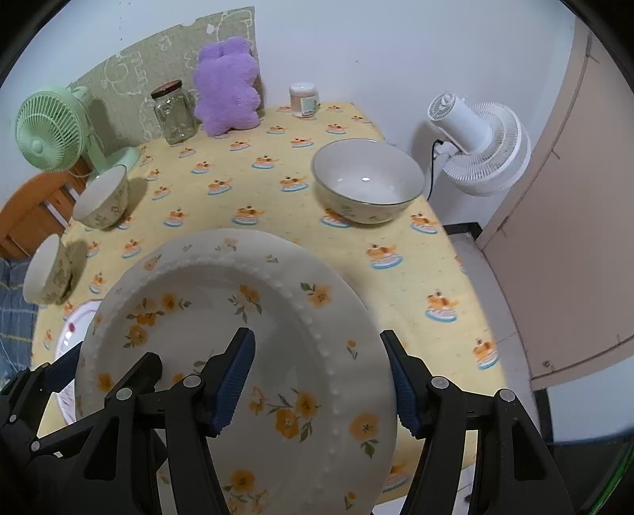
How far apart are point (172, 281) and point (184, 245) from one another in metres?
0.025

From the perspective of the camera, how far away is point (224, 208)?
12.34 inches

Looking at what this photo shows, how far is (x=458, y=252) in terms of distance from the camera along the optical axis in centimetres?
113.4

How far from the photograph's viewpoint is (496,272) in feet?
3.429

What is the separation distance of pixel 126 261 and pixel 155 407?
0.311 metres

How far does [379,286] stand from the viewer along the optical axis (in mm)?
252

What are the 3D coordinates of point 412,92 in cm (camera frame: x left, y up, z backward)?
(-26.4, 48.8, -49.2)

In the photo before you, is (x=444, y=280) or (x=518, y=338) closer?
(x=444, y=280)

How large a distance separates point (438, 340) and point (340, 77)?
23.10 inches

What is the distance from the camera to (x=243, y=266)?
127 millimetres

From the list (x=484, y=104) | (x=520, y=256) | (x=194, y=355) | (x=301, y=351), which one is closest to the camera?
(x=301, y=351)

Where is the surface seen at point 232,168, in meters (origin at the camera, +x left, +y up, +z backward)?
(0.135, 0.167, -0.358)

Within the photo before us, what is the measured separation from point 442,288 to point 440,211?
92.9 centimetres

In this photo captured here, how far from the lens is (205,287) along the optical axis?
138 millimetres

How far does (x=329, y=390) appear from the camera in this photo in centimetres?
8.9

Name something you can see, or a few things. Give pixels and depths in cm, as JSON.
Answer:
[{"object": "worktop", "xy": [281, 208], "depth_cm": 30.9}, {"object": "white fan", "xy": [481, 146], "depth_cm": 43.5}]

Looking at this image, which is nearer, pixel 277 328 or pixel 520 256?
pixel 277 328

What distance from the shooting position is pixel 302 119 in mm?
441
